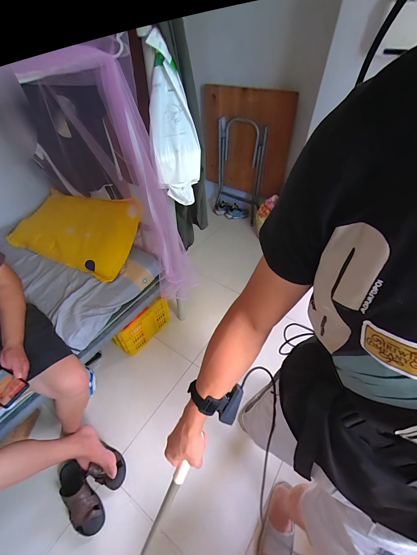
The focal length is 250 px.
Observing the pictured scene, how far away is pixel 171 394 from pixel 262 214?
56.92 inches

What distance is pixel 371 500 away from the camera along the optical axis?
1.113 ft

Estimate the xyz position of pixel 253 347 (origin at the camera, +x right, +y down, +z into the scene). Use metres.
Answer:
(0.073, 0.114, 0.404)

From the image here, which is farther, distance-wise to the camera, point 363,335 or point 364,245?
point 363,335

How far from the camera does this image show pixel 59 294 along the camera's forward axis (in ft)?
3.731

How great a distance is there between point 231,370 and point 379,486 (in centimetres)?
24.0

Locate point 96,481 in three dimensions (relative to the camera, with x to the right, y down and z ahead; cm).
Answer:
(-46.1, 84.6, 102.2)

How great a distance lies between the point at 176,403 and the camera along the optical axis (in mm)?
1252

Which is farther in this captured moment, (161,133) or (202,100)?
(202,100)

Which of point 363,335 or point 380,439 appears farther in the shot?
point 380,439

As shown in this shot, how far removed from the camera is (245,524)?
93.9 centimetres

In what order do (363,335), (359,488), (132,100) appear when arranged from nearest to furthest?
1. (363,335)
2. (359,488)
3. (132,100)

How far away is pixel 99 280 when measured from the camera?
1114 mm

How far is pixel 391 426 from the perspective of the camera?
26.5 centimetres

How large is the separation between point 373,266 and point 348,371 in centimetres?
16.0

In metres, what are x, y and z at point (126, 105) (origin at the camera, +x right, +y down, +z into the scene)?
(-0.212, -0.446, 0.641)

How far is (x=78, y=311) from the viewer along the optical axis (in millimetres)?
1020

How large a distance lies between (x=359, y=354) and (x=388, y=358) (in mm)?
37

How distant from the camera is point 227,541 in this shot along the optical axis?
0.903 meters

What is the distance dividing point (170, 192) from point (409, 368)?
2.735 feet

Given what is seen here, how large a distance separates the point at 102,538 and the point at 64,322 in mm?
825

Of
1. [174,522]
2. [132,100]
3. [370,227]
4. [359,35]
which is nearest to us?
[370,227]

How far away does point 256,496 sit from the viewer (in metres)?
0.993
